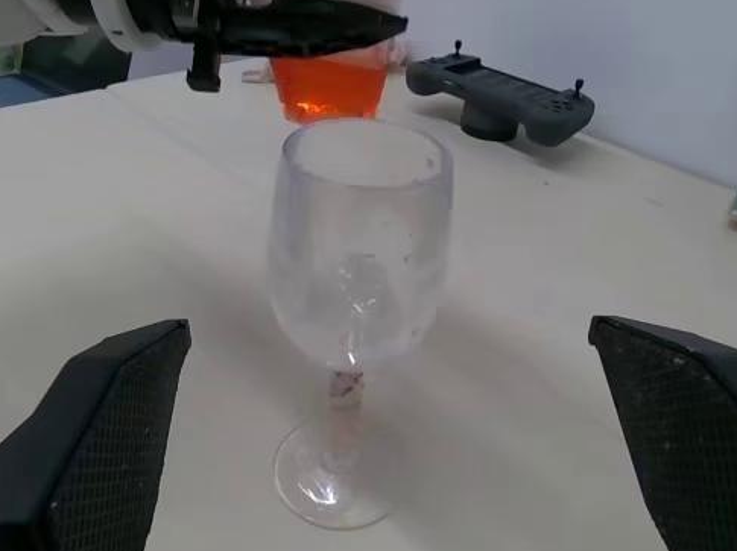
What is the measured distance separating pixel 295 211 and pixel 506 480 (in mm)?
179

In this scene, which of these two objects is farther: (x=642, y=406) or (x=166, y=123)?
(x=166, y=123)

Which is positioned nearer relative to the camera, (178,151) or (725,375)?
(725,375)

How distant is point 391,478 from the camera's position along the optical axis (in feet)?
0.966

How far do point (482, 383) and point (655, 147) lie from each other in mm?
444

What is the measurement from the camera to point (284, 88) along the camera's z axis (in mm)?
289

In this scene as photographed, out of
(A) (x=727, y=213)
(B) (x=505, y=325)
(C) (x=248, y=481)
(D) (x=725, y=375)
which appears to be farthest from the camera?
(A) (x=727, y=213)

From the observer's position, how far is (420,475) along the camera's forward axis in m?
0.298

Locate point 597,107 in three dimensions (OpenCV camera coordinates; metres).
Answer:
(0.260, -0.192, 0.695)

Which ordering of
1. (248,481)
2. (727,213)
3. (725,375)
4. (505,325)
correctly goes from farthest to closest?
(727,213)
(505,325)
(248,481)
(725,375)

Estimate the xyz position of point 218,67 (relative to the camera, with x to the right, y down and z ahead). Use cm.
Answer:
(-6.7, -9.2, 26.1)

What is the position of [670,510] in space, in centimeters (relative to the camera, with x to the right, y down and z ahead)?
(4.1, 3.2, 8.2)

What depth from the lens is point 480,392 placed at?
350 millimetres

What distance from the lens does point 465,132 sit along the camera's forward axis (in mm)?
689

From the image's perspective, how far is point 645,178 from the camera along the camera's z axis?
63.2cm

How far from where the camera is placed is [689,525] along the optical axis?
78mm

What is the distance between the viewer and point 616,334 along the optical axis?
0.328 feet

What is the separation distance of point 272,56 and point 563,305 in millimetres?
272

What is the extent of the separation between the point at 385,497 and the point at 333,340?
0.095 meters

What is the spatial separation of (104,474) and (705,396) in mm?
73

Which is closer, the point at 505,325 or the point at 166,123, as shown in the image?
the point at 505,325

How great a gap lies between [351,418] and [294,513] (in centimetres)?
5.3

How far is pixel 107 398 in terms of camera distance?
0.224 feet
